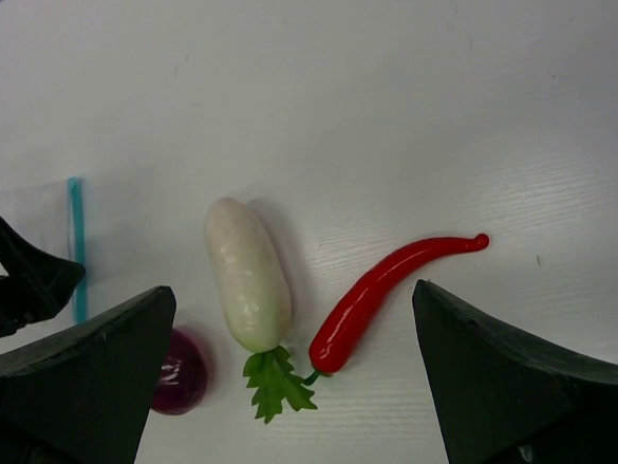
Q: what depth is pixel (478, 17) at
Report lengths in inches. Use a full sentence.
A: The depth at pixel (478, 17) is 12.0 inches.
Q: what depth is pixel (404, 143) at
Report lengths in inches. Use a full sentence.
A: The depth at pixel (404, 143) is 12.7 inches.
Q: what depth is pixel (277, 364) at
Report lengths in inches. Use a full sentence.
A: The depth at pixel (277, 364) is 12.7 inches.
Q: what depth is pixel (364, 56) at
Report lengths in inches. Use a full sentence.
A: The depth at pixel (364, 56) is 13.3 inches.
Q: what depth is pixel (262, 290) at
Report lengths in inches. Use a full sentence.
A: The depth at pixel (262, 290) is 12.5 inches.
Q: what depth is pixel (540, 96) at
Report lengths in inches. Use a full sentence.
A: The depth at pixel (540, 96) is 11.3 inches.
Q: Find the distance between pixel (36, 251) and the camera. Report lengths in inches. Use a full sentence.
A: The range from the camera to pixel (36, 251) is 14.6 inches.
